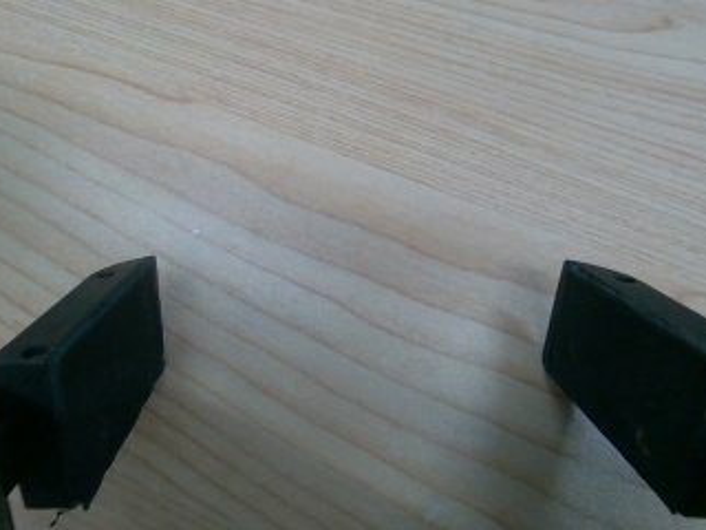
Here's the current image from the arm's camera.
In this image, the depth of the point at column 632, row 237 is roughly 5 inches.
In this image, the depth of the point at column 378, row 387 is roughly 4 inches.
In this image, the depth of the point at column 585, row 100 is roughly 6 inches.
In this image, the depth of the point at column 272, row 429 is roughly 4 inches.
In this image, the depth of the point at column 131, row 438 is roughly 4 inches.
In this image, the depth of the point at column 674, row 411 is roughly 3 inches.
